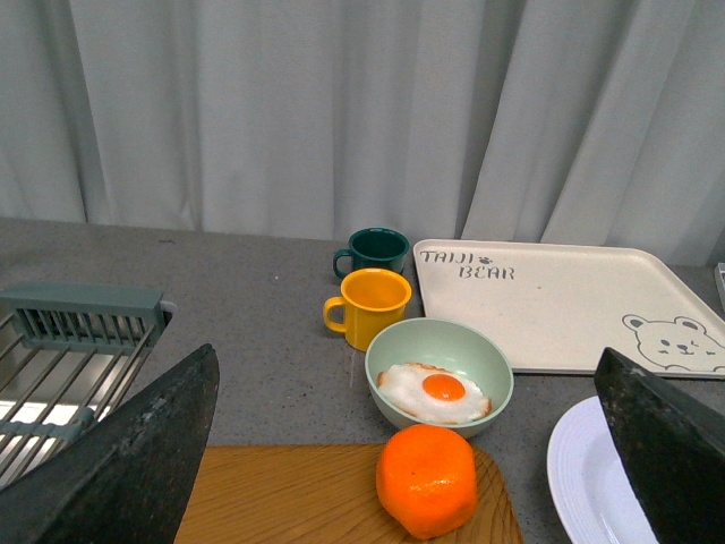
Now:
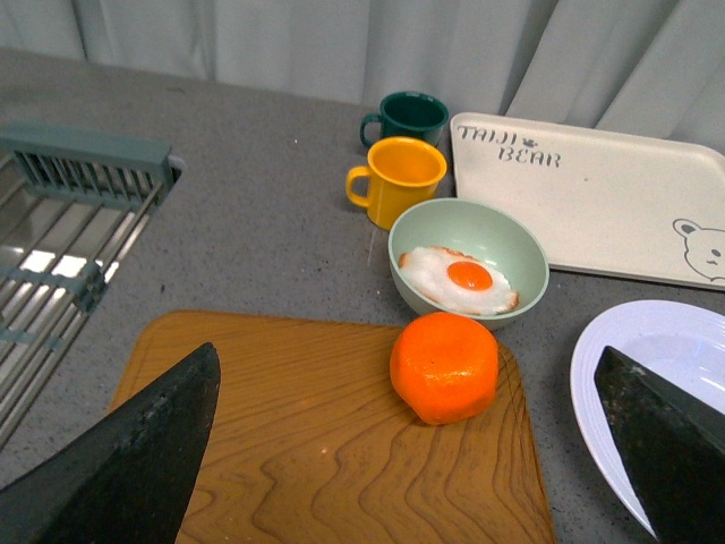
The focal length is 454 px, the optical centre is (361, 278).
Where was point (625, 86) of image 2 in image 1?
[557, 207]
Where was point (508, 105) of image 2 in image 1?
[461, 230]
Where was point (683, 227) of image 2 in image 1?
[632, 321]
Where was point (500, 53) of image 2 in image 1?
[447, 190]
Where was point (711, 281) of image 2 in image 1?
[666, 369]
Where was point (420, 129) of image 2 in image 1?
[386, 259]
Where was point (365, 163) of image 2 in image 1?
[339, 294]
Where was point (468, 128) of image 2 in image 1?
[429, 252]
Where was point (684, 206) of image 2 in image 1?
[630, 303]
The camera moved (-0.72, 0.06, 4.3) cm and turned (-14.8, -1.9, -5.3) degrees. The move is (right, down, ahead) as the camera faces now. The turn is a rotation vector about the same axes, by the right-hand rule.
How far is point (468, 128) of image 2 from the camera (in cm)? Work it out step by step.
Same point in image 1: (429, 252)
Lens distortion: small
With the camera's turn undone = (429, 252) rotated by (14.8, 1.9, 5.3) degrees = (456, 137)
Disparity in x = 456 - 468 = -12 px
Pixels from centre = 456 - 361 = 95 px
Depth = (focal length * move right - pixels from centre * move ahead) / disparity = (454 * (-0.72) - 95 * 4.3) / (-12) = (-326.88 - 408.5) / (-12) = -735.38 / (-12) = 61.3 cm
